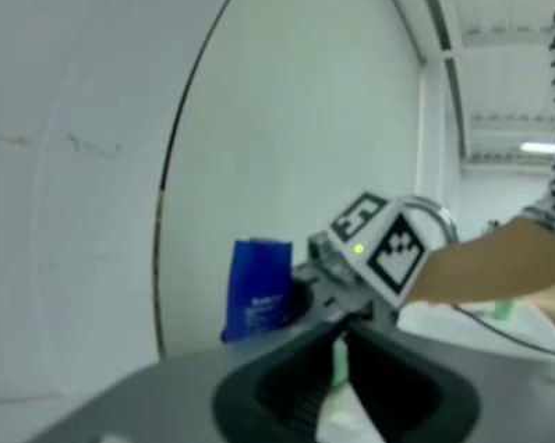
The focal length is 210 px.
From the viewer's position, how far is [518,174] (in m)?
2.21

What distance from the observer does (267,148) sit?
432 millimetres

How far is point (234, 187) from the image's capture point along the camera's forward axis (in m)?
0.40

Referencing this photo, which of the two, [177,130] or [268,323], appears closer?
[268,323]

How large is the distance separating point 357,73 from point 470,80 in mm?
2201

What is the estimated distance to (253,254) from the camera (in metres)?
0.16

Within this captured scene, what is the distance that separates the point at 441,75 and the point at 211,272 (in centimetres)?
208.5

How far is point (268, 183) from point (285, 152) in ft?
0.28

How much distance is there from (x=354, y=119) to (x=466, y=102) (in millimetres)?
2332

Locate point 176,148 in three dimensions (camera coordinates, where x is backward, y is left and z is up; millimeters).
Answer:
(-321, 161, 111)

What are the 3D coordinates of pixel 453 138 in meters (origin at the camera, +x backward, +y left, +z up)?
(-1.872, -2.105, 1.070)

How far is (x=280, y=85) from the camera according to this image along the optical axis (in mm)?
432

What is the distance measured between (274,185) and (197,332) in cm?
31.8

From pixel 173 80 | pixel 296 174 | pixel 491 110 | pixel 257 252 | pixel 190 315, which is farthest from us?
pixel 491 110

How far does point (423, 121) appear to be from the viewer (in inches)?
50.14

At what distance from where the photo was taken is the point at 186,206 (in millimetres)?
342

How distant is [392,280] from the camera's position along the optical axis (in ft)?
0.48

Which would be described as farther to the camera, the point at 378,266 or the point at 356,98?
the point at 356,98

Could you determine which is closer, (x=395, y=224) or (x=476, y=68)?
(x=395, y=224)

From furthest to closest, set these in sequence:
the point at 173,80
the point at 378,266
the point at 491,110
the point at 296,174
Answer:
the point at 491,110
the point at 296,174
the point at 173,80
the point at 378,266

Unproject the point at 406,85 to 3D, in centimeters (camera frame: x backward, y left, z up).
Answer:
(-103.8, -78.0, 90.9)

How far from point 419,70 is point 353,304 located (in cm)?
204.7

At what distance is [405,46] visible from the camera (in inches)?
39.39
